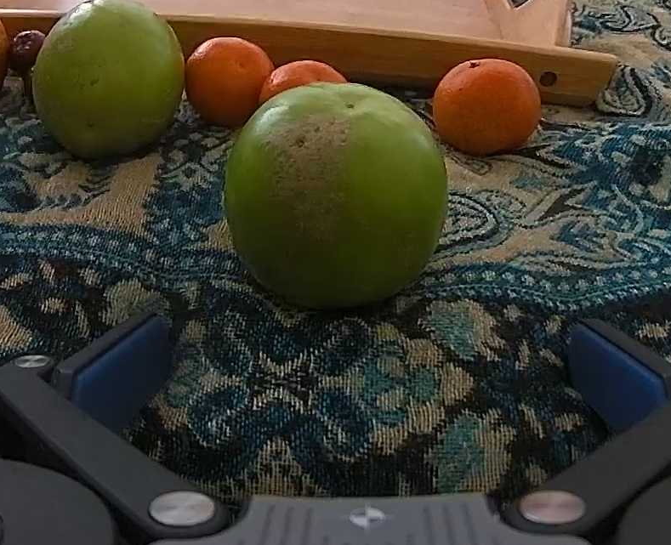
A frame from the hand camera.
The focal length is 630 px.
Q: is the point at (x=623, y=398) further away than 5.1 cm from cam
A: yes
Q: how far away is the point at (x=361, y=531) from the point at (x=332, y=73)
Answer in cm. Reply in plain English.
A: Just about 18.6 cm.
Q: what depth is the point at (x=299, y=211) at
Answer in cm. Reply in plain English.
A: It's about 13.8 cm away.
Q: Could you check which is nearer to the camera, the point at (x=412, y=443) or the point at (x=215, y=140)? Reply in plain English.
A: The point at (x=412, y=443) is nearer the lens.
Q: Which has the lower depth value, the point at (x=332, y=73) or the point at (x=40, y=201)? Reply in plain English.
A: Going with the point at (x=40, y=201).
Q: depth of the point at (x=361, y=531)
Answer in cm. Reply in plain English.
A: It's about 5.8 cm away.
